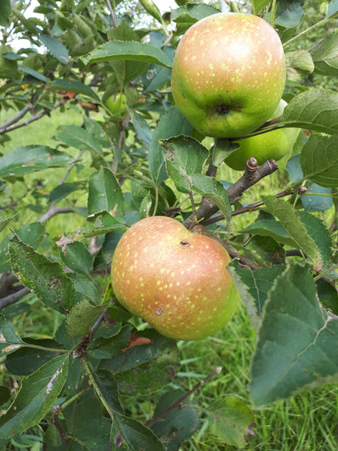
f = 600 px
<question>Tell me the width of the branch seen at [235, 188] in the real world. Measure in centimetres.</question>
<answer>Best guess: 1.0cm.</answer>
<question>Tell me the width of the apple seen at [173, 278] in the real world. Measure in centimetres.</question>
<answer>Best guess: 8.1cm.</answer>
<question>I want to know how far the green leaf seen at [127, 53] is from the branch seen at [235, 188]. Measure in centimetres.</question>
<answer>I get 10.8cm.</answer>
